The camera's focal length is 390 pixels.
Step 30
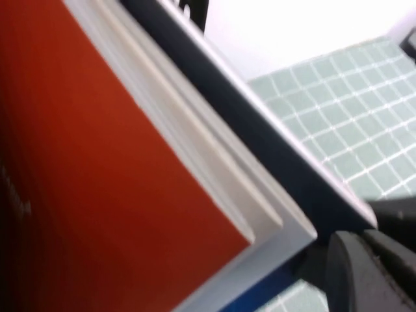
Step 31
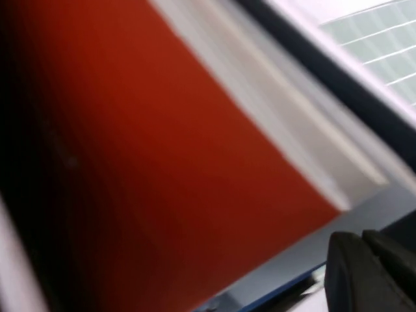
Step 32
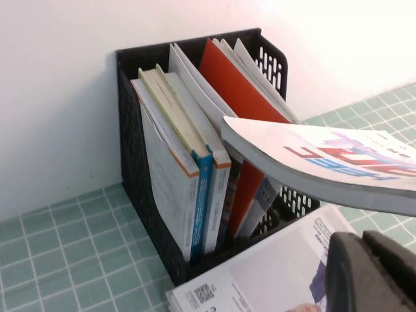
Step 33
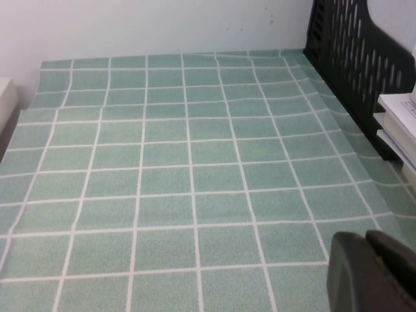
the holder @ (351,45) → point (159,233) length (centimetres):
31
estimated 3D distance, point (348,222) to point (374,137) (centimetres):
13
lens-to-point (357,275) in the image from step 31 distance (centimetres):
9
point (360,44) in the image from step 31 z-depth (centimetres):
61
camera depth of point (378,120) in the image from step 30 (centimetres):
70
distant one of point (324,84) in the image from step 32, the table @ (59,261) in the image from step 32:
point (324,84) in the image from step 32
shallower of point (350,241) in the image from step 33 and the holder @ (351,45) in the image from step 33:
point (350,241) in the image from step 33
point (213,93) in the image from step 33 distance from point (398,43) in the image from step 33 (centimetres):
22
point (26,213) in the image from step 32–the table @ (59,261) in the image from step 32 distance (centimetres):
11
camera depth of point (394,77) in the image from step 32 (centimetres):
103
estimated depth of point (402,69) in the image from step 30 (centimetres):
83
